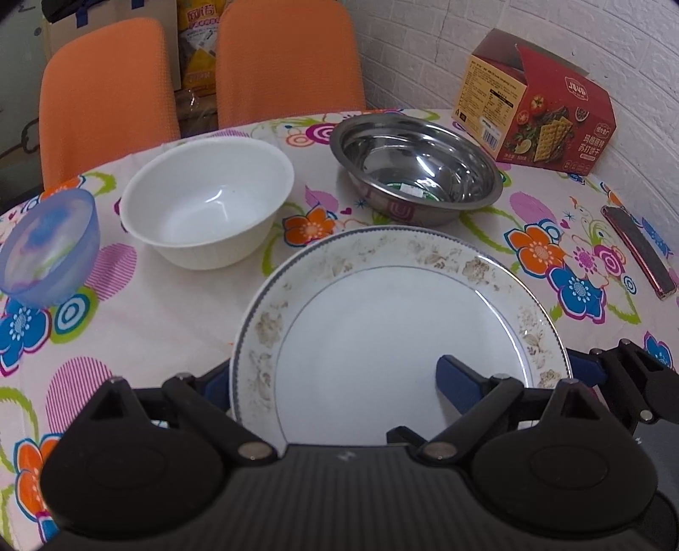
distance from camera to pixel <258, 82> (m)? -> 0.597 metres
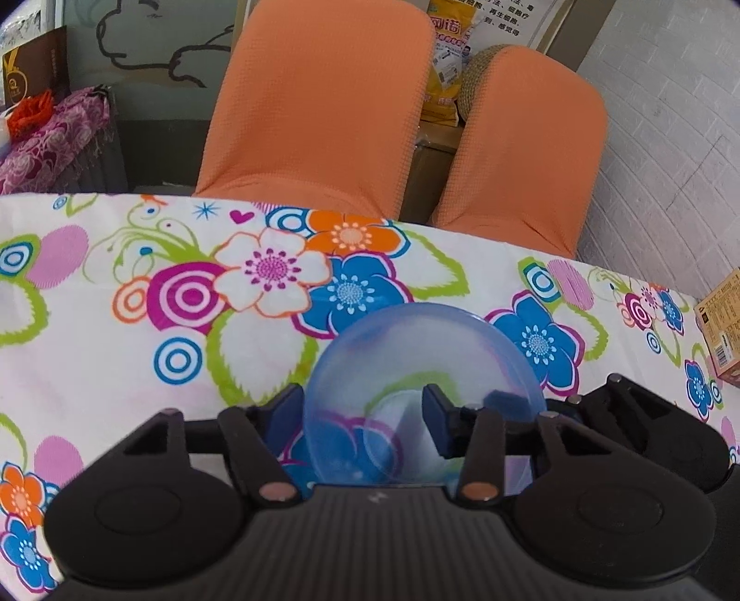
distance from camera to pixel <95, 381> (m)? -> 0.127 metres
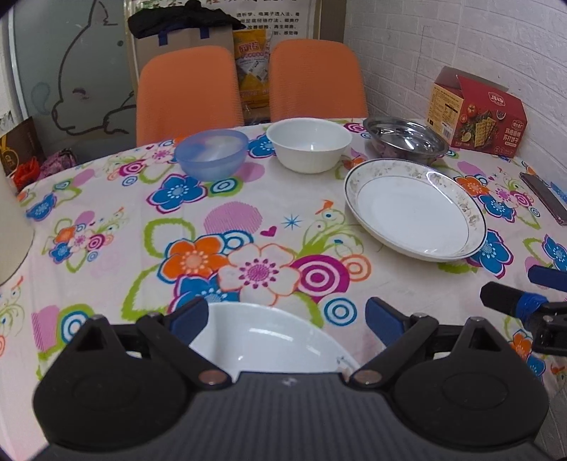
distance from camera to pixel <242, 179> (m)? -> 0.331 metres
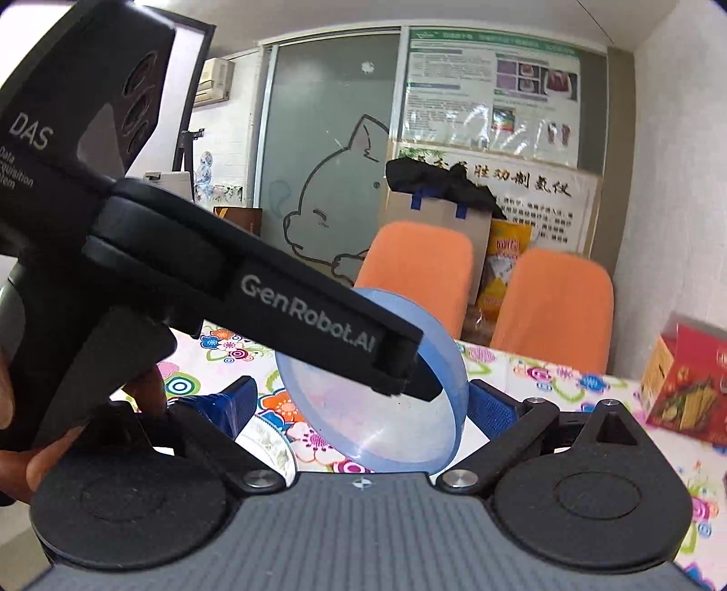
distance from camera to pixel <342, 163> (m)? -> 1.573 metres
